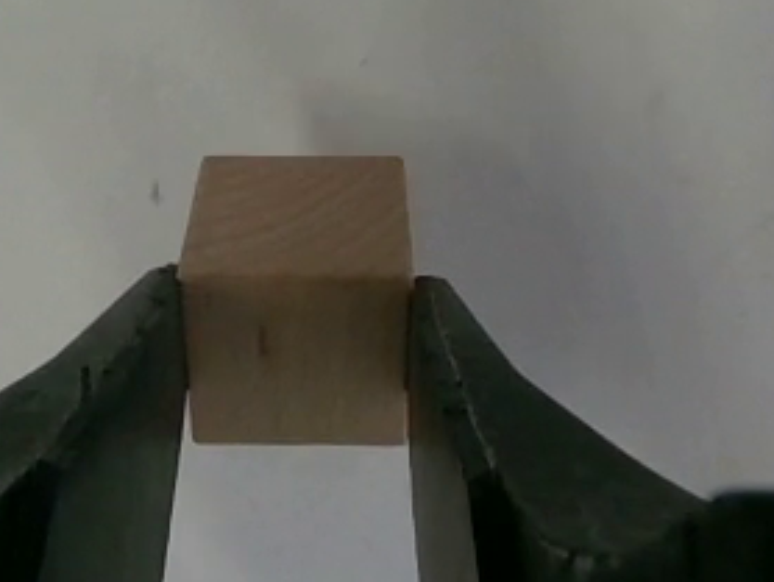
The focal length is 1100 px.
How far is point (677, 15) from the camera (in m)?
0.174
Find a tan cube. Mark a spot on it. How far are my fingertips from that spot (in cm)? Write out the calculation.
Where the fingertips would meet: pixel (298, 298), depth ≈ 14.9 cm
Tan cube: pixel (299, 243), depth ≈ 14.1 cm
Ahead = object depth - fingertip depth = 14.1 - 14.9 = -0.8 cm
Right of the fingertips ≈ 0.0 cm
Down from the fingertips ≈ -0.8 cm
Distance = sqrt(ahead^2 + right^2 + down^2) = sqrt((-0.8)^2 + 0.0^2 + (-0.8)^2) = 1.1 cm
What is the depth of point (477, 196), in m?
0.193
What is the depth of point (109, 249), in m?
0.202
